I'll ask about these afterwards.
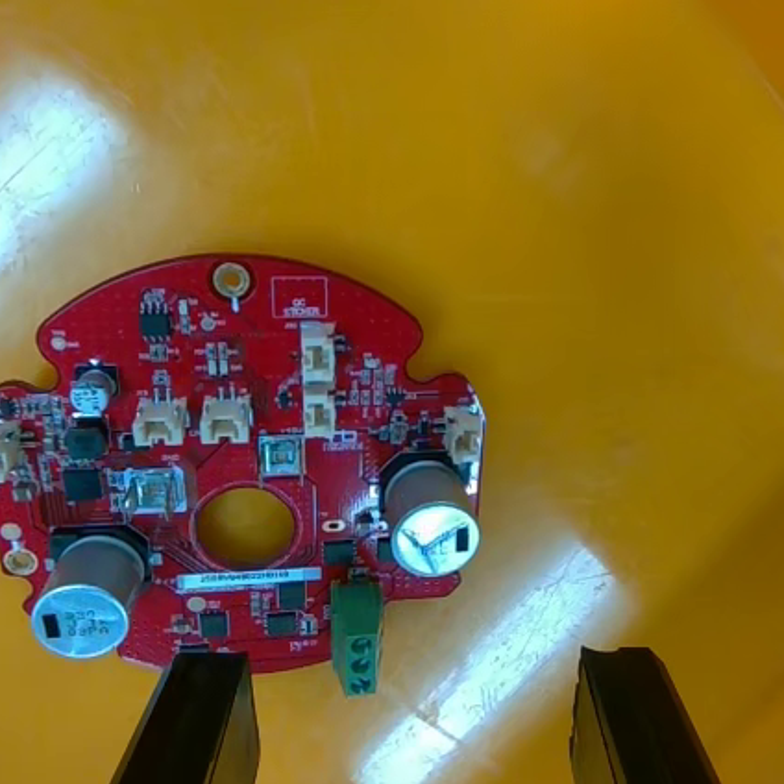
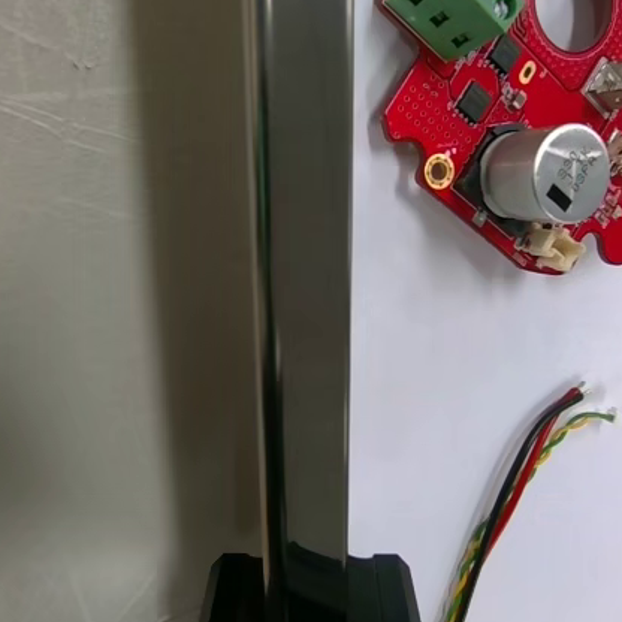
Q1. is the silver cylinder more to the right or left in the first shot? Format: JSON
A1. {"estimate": "left"}

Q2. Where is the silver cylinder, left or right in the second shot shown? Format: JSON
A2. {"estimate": "right"}

